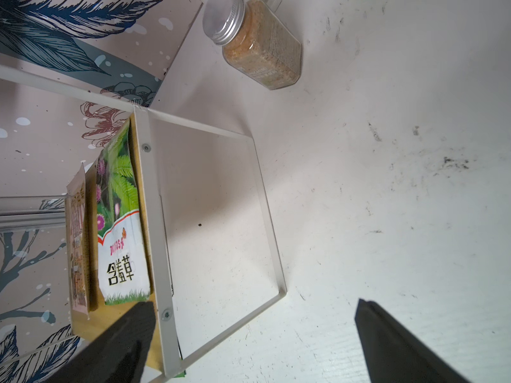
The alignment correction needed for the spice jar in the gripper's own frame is 0.6 cm right and 10.8 cm up.
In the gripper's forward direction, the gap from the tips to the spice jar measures 18.1 cm.
